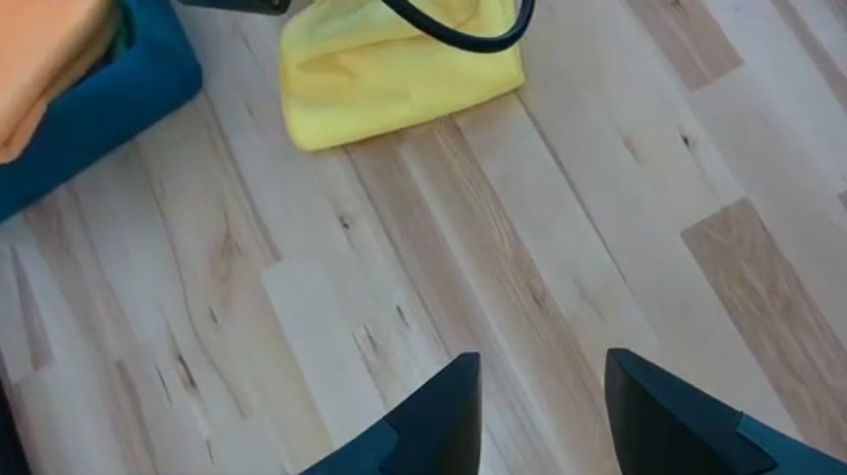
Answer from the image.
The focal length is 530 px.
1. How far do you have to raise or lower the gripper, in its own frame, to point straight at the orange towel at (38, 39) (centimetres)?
Shift 8.9 centimetres up.
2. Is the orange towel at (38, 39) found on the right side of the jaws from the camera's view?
No.
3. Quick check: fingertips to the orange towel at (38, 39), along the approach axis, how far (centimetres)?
Roughly 28.2 centimetres.
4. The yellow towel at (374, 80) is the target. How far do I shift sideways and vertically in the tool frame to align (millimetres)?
Go 90 millimetres left and 63 millimetres up.
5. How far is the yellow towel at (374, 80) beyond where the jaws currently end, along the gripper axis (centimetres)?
About 27.8 centimetres.
